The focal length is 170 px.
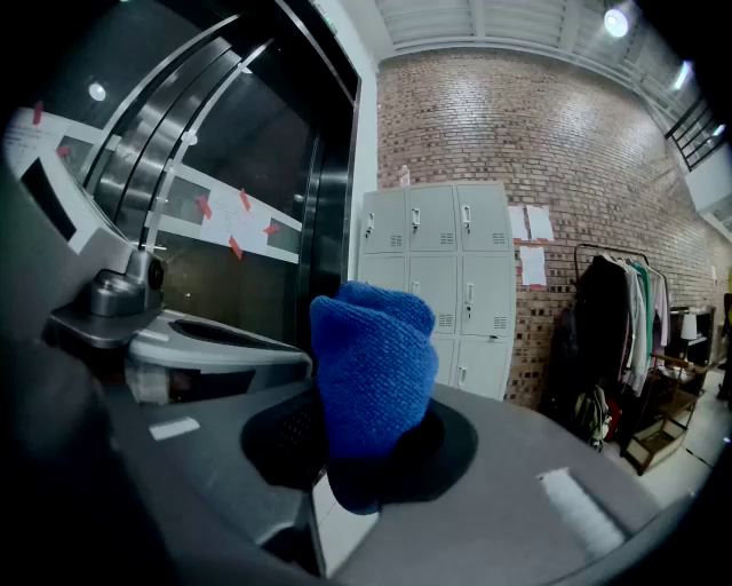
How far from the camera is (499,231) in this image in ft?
2.528

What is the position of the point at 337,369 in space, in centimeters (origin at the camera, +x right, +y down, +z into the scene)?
(-1.2, 3.3, 6.8)

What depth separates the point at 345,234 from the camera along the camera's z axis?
0.951 meters

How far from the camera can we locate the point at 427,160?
4.524 feet

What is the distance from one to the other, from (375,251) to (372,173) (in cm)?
93.4

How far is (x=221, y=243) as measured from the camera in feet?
1.772

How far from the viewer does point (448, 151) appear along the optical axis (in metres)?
1.297

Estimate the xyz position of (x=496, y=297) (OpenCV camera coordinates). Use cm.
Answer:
(66.6, 3.4, 75.6)

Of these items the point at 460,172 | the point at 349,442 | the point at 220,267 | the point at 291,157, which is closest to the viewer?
the point at 349,442

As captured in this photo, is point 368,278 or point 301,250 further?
point 368,278

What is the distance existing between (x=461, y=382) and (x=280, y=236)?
121.1cm

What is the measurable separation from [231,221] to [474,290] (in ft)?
3.808

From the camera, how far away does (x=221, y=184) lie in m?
0.500

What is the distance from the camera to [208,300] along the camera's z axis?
51.2 cm

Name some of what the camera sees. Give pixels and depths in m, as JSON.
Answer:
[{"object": "lockers", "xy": [440, 275], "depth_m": 0.885}, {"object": "cloth", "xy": [375, 366], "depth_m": 0.061}]

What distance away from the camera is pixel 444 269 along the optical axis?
34.68 inches

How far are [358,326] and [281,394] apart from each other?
5.1 cm
